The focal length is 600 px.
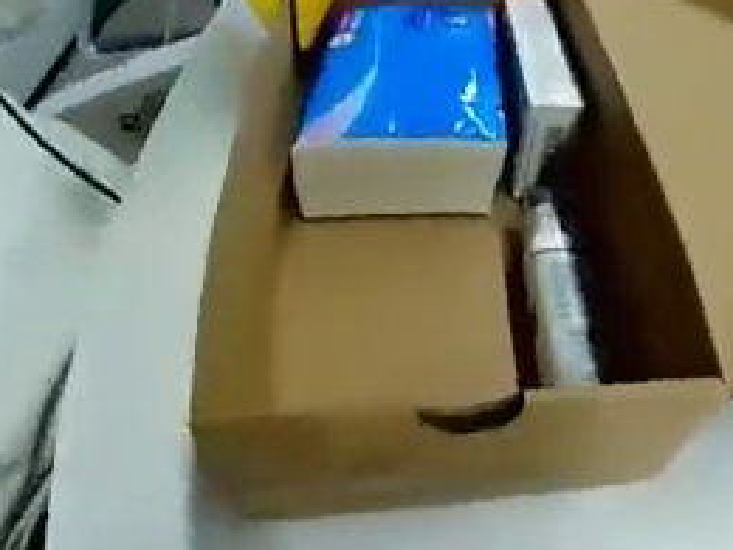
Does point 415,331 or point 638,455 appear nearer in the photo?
point 638,455

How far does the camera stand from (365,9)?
13.36 inches

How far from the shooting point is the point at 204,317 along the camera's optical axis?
0.181 m

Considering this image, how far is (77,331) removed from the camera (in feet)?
0.963

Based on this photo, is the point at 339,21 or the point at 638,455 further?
the point at 339,21

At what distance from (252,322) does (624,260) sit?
0.491 ft

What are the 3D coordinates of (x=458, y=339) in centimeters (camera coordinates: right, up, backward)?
(4.1, -2.9, -26.5)

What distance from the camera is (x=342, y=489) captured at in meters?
0.200

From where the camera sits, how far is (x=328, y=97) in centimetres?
28.5

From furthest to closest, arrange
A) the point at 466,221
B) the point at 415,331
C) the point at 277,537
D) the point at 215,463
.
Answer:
the point at 466,221 > the point at 415,331 > the point at 277,537 > the point at 215,463

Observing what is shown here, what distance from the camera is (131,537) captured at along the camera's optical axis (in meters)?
0.225

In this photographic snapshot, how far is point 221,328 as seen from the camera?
0.196 m

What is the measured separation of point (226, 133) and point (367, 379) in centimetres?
20.6

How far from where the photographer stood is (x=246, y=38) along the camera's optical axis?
457 mm

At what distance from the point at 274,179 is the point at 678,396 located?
0.706ft

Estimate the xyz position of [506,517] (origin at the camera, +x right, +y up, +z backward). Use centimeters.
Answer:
(5.3, -9.5, -21.6)

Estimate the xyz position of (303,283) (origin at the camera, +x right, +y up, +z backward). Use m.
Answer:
(-0.031, -0.003, -0.293)

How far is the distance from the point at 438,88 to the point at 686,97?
11.7 centimetres

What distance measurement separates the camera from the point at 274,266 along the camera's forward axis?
0.293 meters

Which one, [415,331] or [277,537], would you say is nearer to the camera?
[277,537]

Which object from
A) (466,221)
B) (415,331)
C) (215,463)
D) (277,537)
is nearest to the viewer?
(215,463)

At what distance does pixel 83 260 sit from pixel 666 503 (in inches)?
13.25

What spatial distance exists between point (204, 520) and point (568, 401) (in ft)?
0.525
